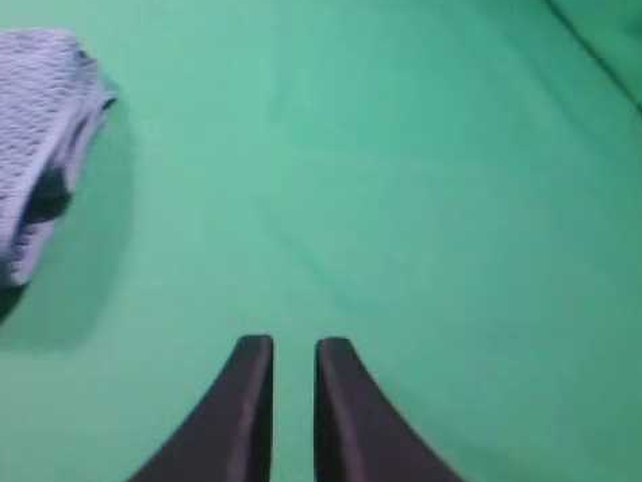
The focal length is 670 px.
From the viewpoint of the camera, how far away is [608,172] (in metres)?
0.41

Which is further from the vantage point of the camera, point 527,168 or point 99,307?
point 527,168

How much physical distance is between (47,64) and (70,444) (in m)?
0.22

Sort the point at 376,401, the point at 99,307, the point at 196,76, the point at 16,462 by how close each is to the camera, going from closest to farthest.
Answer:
the point at 376,401
the point at 16,462
the point at 99,307
the point at 196,76

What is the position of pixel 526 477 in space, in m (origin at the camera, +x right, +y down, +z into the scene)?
(0.074, 0.086, 0.256)

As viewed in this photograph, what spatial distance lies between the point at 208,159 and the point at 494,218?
160 millimetres

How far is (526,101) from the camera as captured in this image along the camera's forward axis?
46.0cm

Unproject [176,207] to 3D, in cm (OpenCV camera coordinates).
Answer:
(-7.5, -1.8, 34.4)

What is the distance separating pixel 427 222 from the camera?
356 mm

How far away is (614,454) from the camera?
10.50 inches

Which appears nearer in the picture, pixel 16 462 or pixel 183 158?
pixel 16 462

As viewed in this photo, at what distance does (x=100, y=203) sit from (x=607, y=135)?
0.32m

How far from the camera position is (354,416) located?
92 millimetres

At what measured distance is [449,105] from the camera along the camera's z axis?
1.468ft

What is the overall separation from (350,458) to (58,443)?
0.634 ft

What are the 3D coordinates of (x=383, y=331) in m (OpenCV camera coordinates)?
(0.027, 0.039, 0.298)

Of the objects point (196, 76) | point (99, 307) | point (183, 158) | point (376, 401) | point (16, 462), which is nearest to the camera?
point (376, 401)

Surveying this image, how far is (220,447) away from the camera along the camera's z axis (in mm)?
83

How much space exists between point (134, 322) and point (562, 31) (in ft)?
1.43

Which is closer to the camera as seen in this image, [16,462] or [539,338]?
[16,462]

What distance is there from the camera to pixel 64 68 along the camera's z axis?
0.36 meters

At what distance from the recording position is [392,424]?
9.1 cm

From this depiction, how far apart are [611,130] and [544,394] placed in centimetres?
23.0
